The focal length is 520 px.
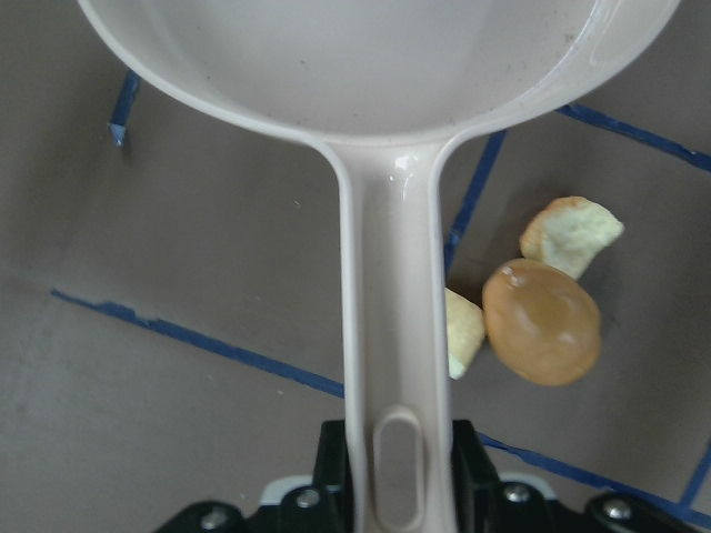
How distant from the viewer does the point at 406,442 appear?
0.150m

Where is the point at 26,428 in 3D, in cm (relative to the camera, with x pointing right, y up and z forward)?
(-27.6, -13.5, 42.8)

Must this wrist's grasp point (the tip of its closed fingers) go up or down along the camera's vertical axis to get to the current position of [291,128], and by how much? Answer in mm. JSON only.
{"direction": "up", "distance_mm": 102}

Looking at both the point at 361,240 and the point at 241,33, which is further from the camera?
the point at 241,33

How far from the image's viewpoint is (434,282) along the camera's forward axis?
0.150 metres

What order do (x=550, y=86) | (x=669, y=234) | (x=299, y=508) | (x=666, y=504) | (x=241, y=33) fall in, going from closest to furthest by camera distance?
1. (x=299, y=508)
2. (x=550, y=86)
3. (x=241, y=33)
4. (x=669, y=234)
5. (x=666, y=504)

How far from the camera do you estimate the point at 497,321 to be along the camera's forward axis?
35.8 cm

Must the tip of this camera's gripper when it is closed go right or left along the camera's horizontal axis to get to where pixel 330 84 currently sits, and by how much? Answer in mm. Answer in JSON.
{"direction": "left", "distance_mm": 23}

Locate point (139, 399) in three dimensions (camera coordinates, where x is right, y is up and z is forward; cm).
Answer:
(-17.9, -10.9, 42.3)

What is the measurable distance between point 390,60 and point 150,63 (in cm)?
9.3

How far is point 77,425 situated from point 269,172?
0.867 feet

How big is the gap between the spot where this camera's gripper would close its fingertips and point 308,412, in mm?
274

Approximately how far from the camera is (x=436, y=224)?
6.02 inches

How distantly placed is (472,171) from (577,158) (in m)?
0.079

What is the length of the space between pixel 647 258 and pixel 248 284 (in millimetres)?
311

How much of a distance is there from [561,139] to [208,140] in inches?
10.47

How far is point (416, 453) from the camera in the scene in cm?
14.8

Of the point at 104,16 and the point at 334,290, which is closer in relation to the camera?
the point at 104,16

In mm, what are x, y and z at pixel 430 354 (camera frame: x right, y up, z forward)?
(21, -26, 150)

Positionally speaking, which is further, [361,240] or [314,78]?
[314,78]

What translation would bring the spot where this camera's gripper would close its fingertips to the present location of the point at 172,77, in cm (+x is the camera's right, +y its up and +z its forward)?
(-7.7, 12.5, 2.2)

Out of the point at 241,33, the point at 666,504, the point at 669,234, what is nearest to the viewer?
the point at 241,33

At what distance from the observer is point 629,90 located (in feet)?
1.252

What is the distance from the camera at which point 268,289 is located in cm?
40.7

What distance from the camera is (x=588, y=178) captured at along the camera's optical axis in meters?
0.392

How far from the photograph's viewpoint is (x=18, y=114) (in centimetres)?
39.0

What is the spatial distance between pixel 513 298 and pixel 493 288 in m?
0.019
